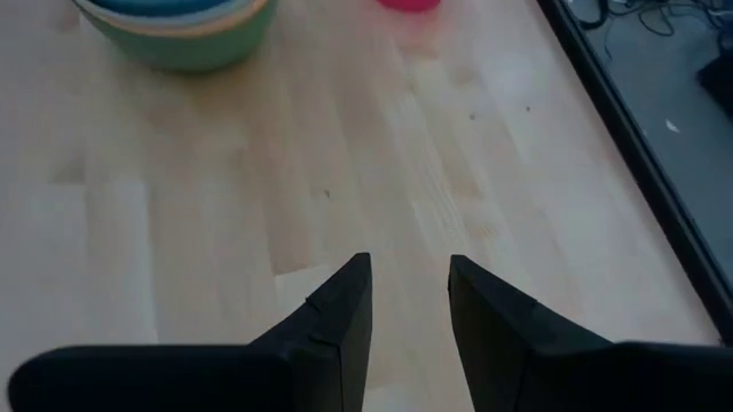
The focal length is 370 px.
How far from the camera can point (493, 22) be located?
45.6 cm

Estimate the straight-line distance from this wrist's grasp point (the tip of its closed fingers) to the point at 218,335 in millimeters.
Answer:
218

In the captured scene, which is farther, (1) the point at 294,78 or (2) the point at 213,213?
(1) the point at 294,78

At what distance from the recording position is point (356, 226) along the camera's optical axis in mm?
325

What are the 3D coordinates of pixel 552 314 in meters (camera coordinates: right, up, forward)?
(0.034, -0.020, 0.069)

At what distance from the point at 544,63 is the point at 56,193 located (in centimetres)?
50.9

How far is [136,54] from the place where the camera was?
0.988ft

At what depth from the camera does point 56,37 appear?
1.107 ft

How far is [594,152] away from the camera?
0.409m

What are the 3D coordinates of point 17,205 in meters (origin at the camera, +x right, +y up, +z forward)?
(-0.267, 0.002, 0.280)

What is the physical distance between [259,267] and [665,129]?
1.834m

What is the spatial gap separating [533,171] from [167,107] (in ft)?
1.171

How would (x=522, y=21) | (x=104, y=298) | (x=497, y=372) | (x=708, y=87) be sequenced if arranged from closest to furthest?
(x=497, y=372), (x=104, y=298), (x=522, y=21), (x=708, y=87)

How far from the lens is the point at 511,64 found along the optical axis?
1.426 feet

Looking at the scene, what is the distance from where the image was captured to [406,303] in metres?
0.308

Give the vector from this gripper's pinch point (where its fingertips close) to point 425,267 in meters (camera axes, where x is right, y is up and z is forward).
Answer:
(0.038, -0.033, 0.214)

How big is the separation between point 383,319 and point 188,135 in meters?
0.231

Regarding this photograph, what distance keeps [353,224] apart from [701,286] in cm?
34.9

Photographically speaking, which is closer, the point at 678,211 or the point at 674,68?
the point at 678,211

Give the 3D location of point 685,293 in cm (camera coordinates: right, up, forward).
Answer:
(31.1, -8.4, 36.3)

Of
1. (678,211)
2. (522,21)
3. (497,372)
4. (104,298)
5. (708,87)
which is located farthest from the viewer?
(708,87)

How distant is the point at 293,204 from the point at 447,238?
0.139m

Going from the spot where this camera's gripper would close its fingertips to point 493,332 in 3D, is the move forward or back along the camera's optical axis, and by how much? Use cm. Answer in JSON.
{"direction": "back", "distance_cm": 3.8}

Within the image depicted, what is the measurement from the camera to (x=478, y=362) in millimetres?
83

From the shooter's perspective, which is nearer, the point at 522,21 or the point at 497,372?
the point at 497,372

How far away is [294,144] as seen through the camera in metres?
0.343

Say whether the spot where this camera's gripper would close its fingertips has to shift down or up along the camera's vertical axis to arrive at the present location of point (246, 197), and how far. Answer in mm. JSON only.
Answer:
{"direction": "up", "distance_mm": 27}
